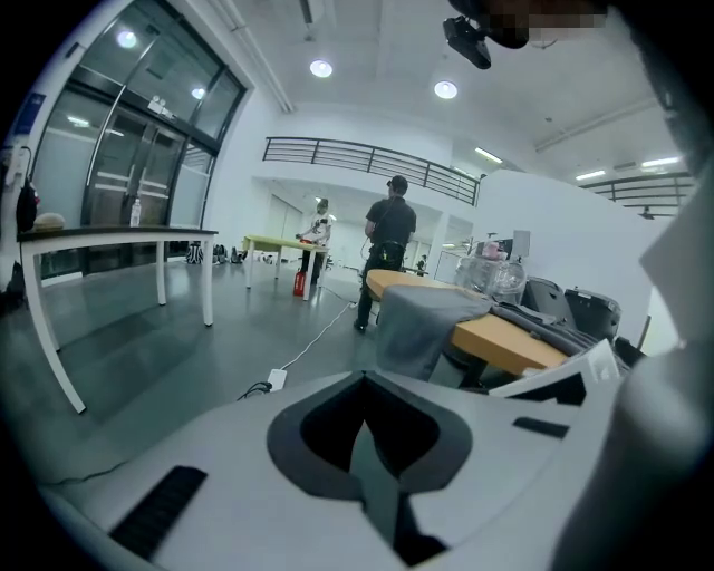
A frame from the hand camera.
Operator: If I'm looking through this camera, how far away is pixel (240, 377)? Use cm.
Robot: 77.1 cm
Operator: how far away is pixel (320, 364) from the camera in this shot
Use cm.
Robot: 111.2 cm
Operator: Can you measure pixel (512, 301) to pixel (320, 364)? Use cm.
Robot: 171.4 cm
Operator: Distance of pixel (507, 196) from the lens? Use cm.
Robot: 263.8 cm
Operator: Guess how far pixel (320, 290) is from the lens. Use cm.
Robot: 298.4 cm
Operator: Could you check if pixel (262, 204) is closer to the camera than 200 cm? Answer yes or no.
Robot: no
